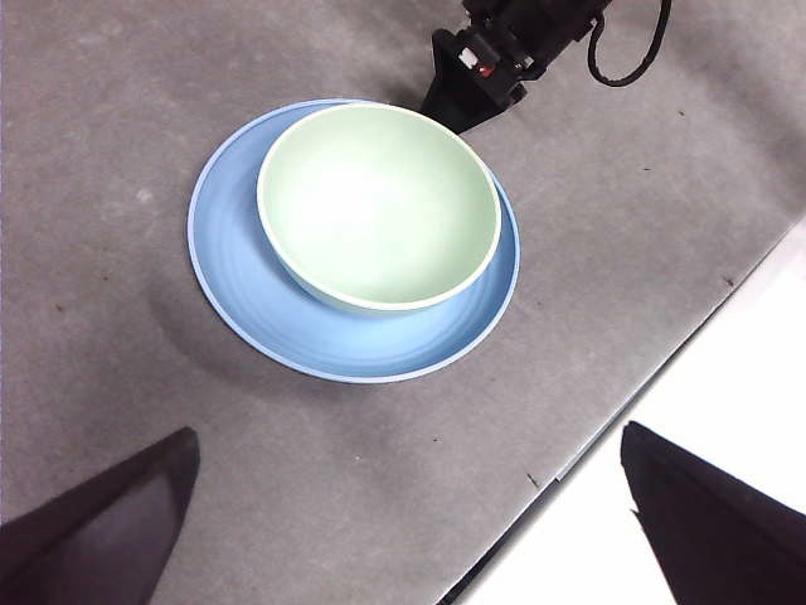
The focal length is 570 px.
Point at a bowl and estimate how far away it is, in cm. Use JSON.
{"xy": [379, 208], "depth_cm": 38.0}
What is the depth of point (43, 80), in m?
0.379
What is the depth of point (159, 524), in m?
0.106
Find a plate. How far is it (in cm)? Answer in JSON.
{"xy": [323, 340], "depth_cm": 33.3}
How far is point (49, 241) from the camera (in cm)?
33.2
